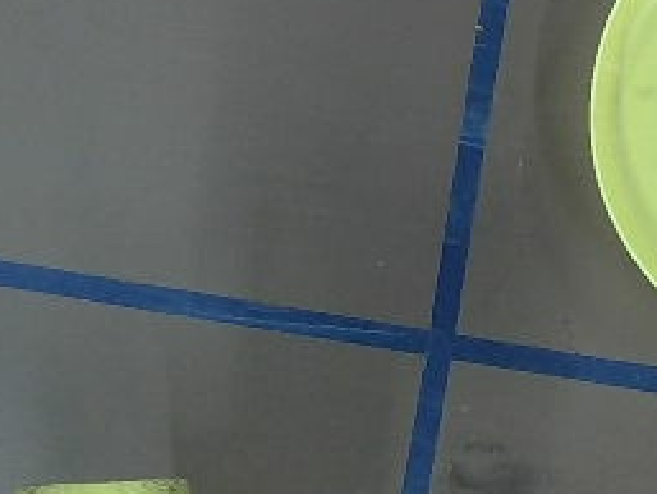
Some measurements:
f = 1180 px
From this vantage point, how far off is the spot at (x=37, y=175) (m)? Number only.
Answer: 0.453
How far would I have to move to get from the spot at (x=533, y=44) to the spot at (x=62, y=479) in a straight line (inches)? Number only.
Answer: 9.5
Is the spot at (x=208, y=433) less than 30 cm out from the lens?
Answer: No.
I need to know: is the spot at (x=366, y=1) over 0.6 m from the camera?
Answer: No.
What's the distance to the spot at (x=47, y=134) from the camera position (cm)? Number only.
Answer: 45.1
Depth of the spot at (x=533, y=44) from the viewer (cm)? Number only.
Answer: 42.8
